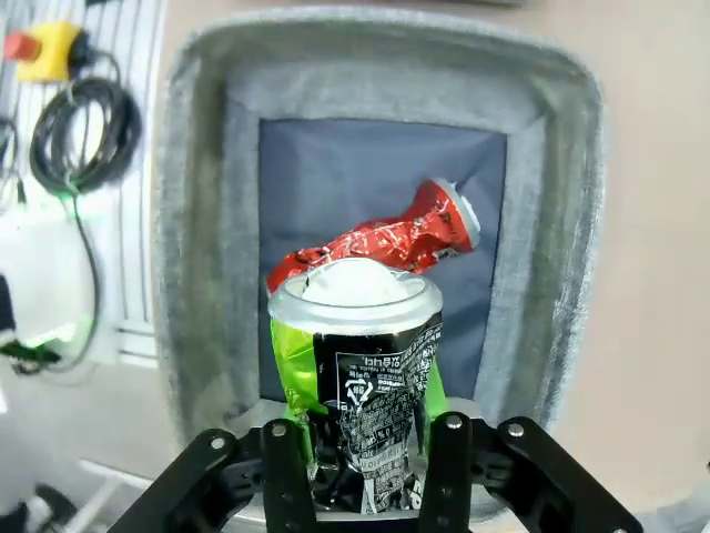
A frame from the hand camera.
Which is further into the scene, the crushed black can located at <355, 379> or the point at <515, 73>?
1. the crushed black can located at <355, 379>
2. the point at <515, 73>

2

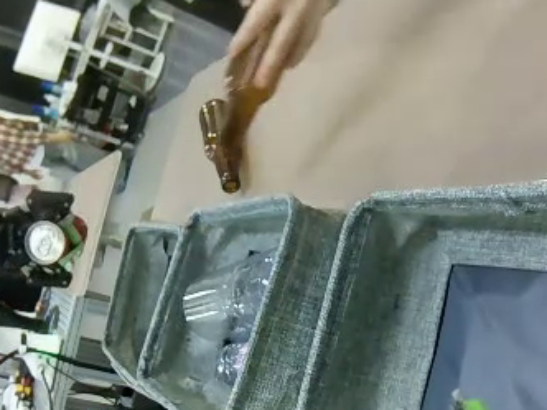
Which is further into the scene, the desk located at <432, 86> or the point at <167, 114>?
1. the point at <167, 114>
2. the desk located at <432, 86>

1

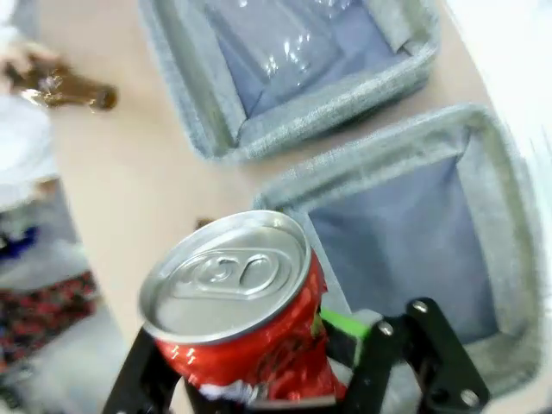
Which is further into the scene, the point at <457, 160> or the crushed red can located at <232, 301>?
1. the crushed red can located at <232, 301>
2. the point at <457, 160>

2

